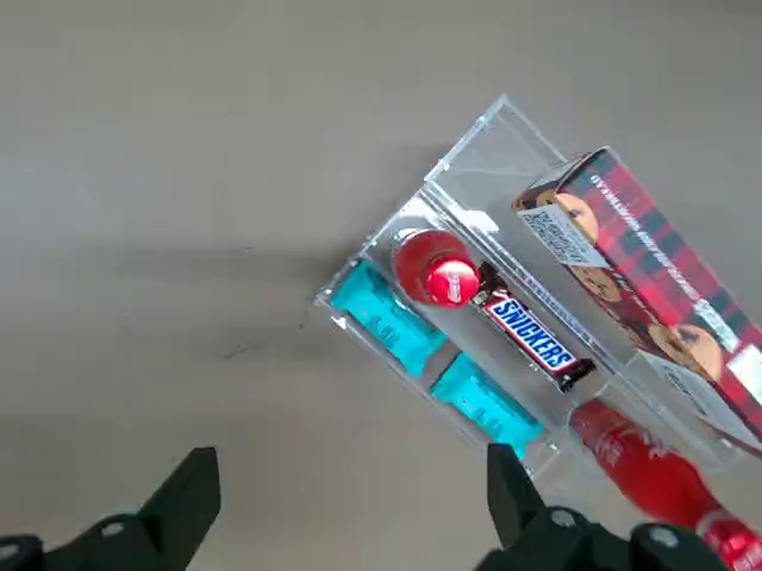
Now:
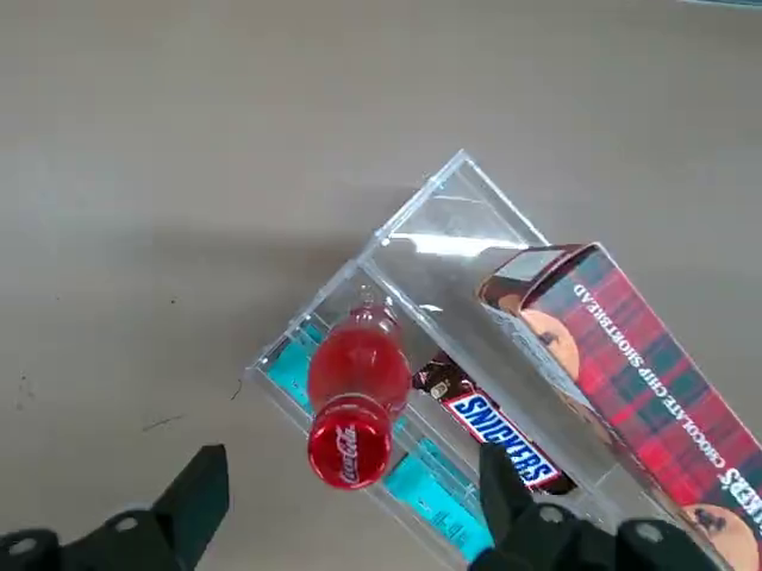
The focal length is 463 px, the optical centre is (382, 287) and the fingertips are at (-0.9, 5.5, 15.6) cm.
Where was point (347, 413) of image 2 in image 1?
[449, 258]
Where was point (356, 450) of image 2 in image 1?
[458, 278]
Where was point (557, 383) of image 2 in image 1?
[579, 258]
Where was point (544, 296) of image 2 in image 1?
[571, 185]
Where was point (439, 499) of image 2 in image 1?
[479, 397]
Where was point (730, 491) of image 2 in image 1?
[701, 314]
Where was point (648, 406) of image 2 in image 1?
[644, 257]
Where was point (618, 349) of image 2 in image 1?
[623, 218]
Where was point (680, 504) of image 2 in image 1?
[668, 325]
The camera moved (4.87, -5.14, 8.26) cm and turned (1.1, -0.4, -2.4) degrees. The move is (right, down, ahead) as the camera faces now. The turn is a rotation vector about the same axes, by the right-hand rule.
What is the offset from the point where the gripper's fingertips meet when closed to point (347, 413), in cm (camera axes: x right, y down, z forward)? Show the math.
Match in image 1: (449, 258)
Lens distortion: small
Without the rotation = (449, 258) rotated by (-1.1, 0.4, 2.4) degrees = (453, 270)
Parallax in y = 270 − 413 = -143 px
Pixels from centre = 270 − 287 = -17 px
Depth = (focal length × move down − pixels from centre × move ahead) / parallax = (463 × (-5.14) − (-17) × 8.26) / (-143) = (-2379.82 − (-140.42)) / (-143) = -2239.4 / (-143) = 15.7 cm
Right of the camera = (x − centre x) × depth / focal length = (347 − 382) × 15.7 / 463 = -1.2 cm
Down from the camera = (y − centre y) × depth / focal length = (413 − 287) × 15.7 / 463 = 4.3 cm
From the fingertips = (right, down, depth) − fingertips = (-1.2, 4.3, 15.7) − (-0.9, 5.5, 15.6) = (-0.3, -1.2, 0.1) cm
Between the fingers? maybe
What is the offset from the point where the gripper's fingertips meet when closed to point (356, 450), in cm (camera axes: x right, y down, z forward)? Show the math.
Match in image 1: (458, 278)
Lens distortion: small
Without the rotation = (458, 278) rotated by (-1.1, 0.4, 2.4) degrees = (461, 290)
Parallax in y = 290 − 450 = -160 px
Pixels from centre = 290 − 287 = 3 px
Depth = (focal length × move down − pixels from centre × move ahead) / parallax = (463 × (-5.14) − 3 × 8.26) / (-160) = (-2379.82 − 24.78) / (-160) = -2404.6 / (-160) = 15.0 cm
Right of the camera = (x − centre x) × depth / focal length = (356 − 382) × 15.0 / 463 = -0.8 cm
Down from the camera = (y − centre y) × depth / focal length = (450 − 287) × 15.0 / 463 = 5.3 cm
From the fingertips = (right, down, depth) − fingertips = (-0.8, 5.3, 15.0) − (-0.9, 5.5, 15.6) = (0.1, -0.2, -0.6) cm
Between the fingers? yes
